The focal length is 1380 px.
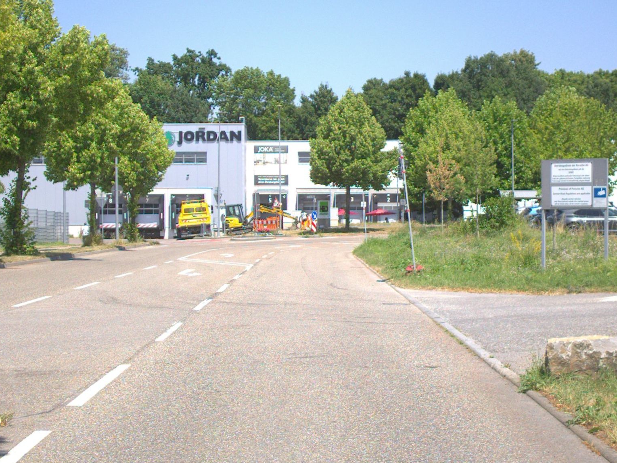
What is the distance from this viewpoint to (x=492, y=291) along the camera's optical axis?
2766cm

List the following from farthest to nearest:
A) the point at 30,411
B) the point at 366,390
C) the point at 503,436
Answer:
1. the point at 366,390
2. the point at 30,411
3. the point at 503,436

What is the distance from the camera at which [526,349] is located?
16259mm

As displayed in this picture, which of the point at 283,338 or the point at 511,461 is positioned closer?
the point at 511,461

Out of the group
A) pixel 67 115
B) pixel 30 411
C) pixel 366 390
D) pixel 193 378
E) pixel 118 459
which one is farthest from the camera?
pixel 67 115

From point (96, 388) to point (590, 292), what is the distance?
15.5m

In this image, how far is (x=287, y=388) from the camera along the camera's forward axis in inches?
483

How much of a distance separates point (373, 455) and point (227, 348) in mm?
7261

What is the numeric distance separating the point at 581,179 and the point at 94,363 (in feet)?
52.6

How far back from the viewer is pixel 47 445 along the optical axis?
9.05 m

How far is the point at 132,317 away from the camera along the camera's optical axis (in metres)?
20.7

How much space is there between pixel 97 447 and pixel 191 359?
19.1ft

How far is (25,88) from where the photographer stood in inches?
1712

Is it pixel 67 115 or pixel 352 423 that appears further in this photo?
pixel 67 115

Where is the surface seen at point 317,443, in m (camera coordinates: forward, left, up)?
(9.21, -0.06, -1.40)

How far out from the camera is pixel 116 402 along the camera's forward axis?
11.3 m

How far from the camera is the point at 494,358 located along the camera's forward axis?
593 inches

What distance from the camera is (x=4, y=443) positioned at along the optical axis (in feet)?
29.4

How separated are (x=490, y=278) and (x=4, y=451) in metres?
21.7

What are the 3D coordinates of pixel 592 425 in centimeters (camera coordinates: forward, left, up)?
(989, -203, -138)

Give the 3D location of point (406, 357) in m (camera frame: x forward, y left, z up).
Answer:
(15.33, -1.09, -1.39)

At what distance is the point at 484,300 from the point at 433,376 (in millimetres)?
12306

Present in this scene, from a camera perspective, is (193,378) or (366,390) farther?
(193,378)
